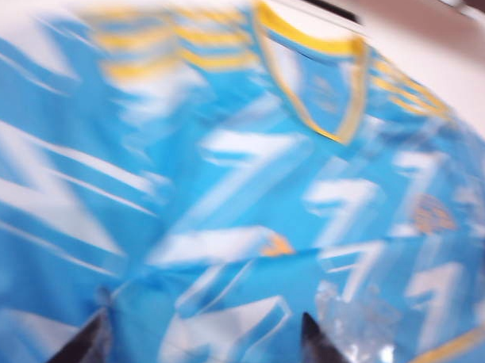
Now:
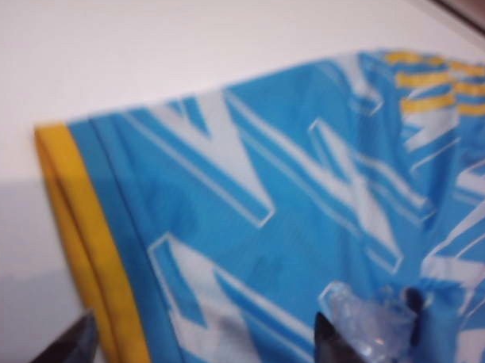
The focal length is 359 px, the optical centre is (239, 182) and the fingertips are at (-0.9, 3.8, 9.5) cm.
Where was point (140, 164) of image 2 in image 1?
out of view
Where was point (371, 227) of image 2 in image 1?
[74, 230]
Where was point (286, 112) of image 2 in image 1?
out of view
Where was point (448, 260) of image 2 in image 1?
[197, 236]
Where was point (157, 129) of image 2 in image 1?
out of view
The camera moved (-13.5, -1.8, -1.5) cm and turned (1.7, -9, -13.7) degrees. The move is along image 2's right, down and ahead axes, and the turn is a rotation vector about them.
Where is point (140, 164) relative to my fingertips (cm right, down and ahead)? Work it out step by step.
In image 1: out of view, so can't triangulate
Depth by eye ~ 16.0 cm
Right of the camera = (x - centre x) * depth / focal length = (140 - 239) * 16.0 / 359 = -4.4 cm
Down from the camera = (y - centre y) * depth / focal length = (164 - 182) * 16.0 / 359 = -0.8 cm
From the fingertips = (right, down, depth) - fingertips = (-4.4, -0.8, 16.0) - (-0.9, 3.8, 9.5) = (-3.5, -4.6, 6.5) cm
Between the fingers? no
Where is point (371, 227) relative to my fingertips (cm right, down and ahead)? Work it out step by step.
In image 1: (74, 230)
Lens distortion: small
With the camera's turn undone = (74, 230) rotated by (-1.7, 9, 13.7) degrees = (130, 206)
Shift in x = 130 - 371 = -241 px
Pixels from centre = 130 - 239 = -109 px
Depth = (focal length * move right - pixels from centre * move ahead) / shift = (359 * (-13.5) - (-109) * (-1.5)) / (-241) = (-4846.5 - 163.5) / (-241) = -5010 / (-241) = 20.8 cm
Right of the camera = (x - centre x) * depth / focal length = (371 - 239) * 20.8 / 359 = 7.6 cm
Down from the camera = (y - centre y) * depth / focal length = (227 - 182) * 20.8 / 359 = 2.6 cm
From the fingertips = (right, down, depth) - fingertips = (7.6, 2.6, 20.8) - (-0.9, 3.8, 9.5) = (8.5, -1.2, 11.3) cm
Between the fingers? no
